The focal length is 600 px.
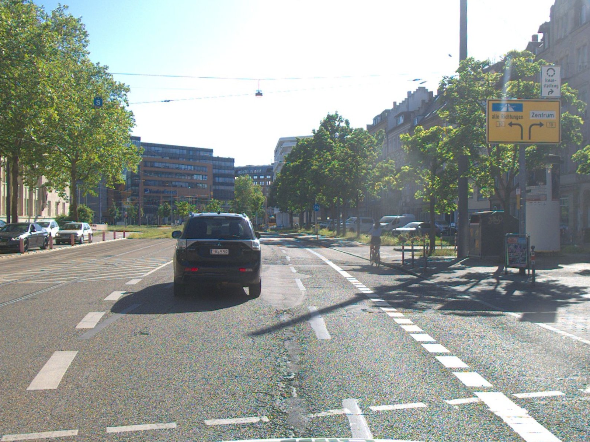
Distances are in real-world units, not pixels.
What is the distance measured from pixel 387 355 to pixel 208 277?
4873mm

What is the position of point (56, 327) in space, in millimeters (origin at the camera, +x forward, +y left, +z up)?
(8588, 3427, -1463)

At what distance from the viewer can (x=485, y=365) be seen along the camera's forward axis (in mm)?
6418

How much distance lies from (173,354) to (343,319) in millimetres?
3345

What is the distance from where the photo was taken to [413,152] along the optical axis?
1050 inches

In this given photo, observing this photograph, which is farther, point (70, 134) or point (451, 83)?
point (70, 134)

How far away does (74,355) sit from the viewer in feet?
22.3

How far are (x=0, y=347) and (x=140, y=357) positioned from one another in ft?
6.42

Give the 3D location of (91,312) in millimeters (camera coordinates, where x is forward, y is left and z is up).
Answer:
(10046, 3423, -1468)

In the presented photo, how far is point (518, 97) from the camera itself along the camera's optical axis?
20670mm

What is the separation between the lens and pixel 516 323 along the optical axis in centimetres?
920

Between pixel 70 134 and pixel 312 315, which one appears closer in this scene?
pixel 312 315

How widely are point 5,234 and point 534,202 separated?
24.9m

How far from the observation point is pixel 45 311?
10210 millimetres

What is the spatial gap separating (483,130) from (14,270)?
54.4 ft

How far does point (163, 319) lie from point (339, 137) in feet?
160

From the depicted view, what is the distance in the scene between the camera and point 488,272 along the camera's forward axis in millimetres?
18221

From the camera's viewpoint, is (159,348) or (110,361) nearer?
(110,361)

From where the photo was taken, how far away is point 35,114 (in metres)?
32.6

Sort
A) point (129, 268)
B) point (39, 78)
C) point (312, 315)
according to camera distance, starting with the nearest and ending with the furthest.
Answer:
point (312, 315) → point (129, 268) → point (39, 78)

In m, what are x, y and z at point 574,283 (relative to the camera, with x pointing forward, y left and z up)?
(15.25, -7.15, -1.52)

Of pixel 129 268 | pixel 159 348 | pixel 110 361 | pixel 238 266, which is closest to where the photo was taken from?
pixel 110 361

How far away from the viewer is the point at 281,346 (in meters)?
7.53
